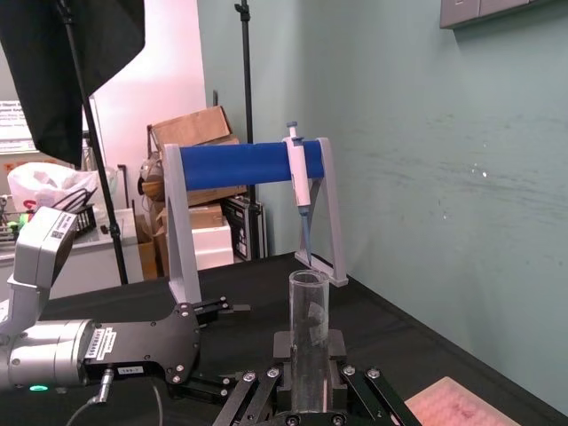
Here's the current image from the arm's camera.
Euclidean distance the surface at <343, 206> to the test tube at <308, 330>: 105.1 cm
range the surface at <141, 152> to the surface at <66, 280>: 154.6 cm
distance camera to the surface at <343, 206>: 118.6 cm
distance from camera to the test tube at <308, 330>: 15.5 cm
